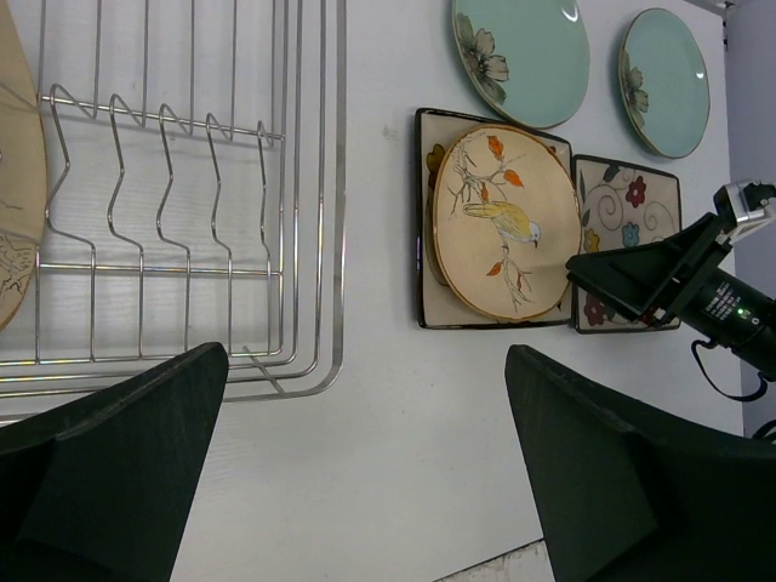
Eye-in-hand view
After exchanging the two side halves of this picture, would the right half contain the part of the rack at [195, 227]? yes
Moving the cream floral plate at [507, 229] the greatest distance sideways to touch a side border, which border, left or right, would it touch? left
